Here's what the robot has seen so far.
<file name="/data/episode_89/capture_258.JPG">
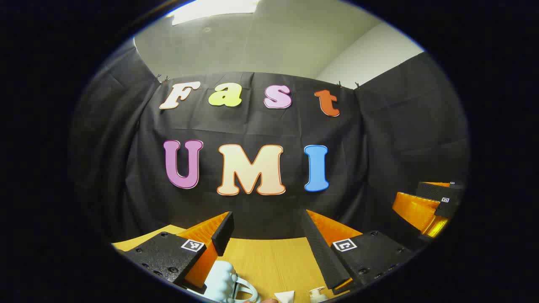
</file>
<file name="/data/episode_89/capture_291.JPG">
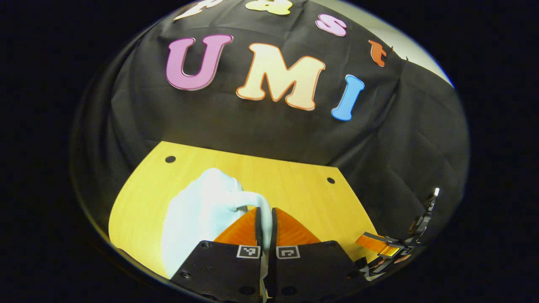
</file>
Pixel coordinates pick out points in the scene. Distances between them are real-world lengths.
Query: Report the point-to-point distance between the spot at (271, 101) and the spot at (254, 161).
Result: 315mm
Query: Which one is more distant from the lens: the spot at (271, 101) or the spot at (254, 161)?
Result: the spot at (254, 161)
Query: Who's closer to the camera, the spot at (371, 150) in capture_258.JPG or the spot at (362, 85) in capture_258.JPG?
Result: the spot at (371, 150) in capture_258.JPG
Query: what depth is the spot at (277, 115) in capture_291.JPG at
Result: 562mm
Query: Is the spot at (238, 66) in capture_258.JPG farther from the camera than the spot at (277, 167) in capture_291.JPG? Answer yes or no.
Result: yes
